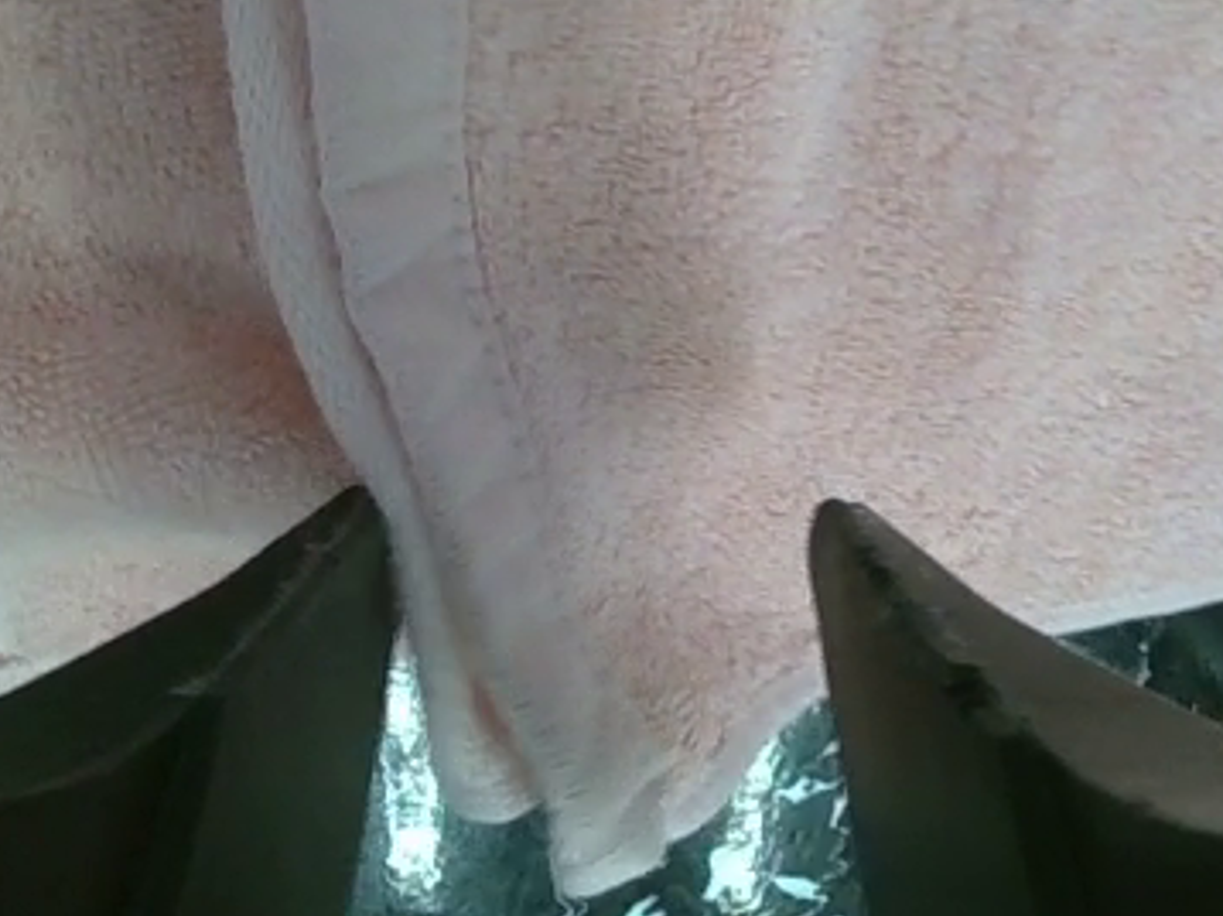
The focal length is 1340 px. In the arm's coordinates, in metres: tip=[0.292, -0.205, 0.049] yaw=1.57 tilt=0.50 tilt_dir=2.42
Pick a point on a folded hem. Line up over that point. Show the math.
Folded hem: pixel (397, 148)
Going straight down, the gripper lands at: (570, 476)
Offset right in the image ≈ -0.017 m
Offset up in the image ≈ 0.041 m
Image right, in the arm's axes = (cos(yaw), sin(yaw)) = (cos(1.57), sin(1.57)) = (0.001, 1.000)
Image up, in the arm's axes = (-sin(yaw), cos(yaw)) = (-1.000, 0.001)
Move = offset right × image right + offset up × image up = -0.017 × (0.001, 1.000) + 0.041 × (-1.000, 0.001) = (-0.041, -0.017) m
Goal = tip + move = (0.292, -0.205) + (-0.041, -0.017) = (0.251, -0.222) m
Distance to move = √((-0.041)² + (-0.017)²) = 0.044 m
Lined up before the move (within 0.02 m)? 0.044 ≥ 0.02, so no
